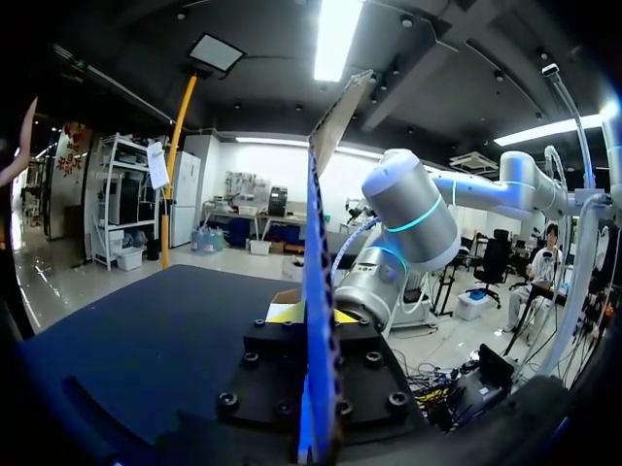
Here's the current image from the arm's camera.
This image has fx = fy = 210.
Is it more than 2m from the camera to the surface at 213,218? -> yes
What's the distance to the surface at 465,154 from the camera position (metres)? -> 3.60
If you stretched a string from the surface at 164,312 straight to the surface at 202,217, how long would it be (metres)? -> 4.45
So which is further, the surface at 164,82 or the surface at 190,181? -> surface at 190,181
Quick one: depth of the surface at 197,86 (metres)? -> 3.04
